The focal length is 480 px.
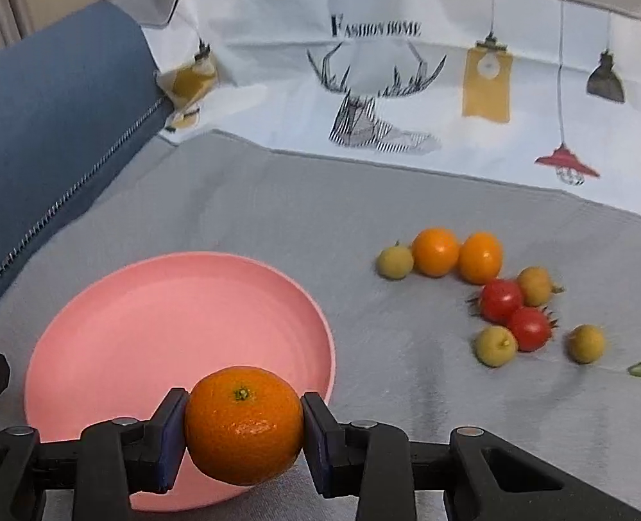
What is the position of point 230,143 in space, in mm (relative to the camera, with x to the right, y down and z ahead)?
(-97, -130, 512)

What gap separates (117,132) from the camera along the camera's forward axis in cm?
48.2

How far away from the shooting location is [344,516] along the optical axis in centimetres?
23.1

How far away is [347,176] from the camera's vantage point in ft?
1.56

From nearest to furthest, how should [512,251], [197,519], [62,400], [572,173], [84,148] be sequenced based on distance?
[197,519], [62,400], [512,251], [84,148], [572,173]

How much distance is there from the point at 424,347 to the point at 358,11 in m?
0.44

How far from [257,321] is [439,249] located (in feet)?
0.49

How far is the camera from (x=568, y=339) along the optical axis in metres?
0.32

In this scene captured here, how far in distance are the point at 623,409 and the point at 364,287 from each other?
0.707 feet

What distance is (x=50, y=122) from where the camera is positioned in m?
0.38

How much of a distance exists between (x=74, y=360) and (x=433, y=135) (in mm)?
434

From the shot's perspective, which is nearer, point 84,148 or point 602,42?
point 84,148

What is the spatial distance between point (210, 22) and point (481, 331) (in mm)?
501

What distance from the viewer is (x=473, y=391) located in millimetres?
288

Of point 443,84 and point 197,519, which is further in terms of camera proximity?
point 443,84

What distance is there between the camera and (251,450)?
111 millimetres

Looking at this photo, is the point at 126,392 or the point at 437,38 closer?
the point at 126,392

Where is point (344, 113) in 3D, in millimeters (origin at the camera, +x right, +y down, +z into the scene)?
(32, -172, 548)

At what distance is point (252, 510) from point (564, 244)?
0.34 metres

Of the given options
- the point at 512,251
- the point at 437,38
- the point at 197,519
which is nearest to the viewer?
the point at 197,519

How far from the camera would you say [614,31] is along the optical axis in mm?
489

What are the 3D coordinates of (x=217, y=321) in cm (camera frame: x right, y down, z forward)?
(-7.1, 4.2, 32.6)

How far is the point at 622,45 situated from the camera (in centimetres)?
49.3
